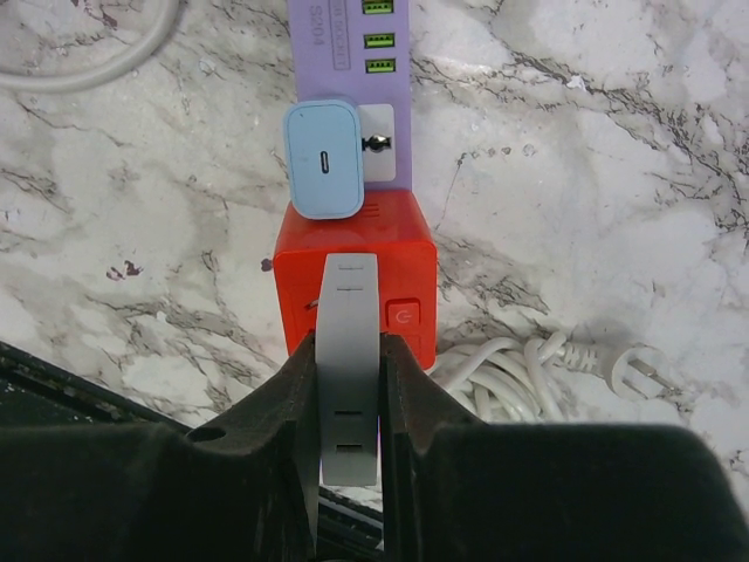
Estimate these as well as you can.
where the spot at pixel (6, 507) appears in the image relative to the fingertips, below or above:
below
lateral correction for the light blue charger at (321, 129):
left
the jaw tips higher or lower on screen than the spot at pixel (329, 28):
lower
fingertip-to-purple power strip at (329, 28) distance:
13 cm
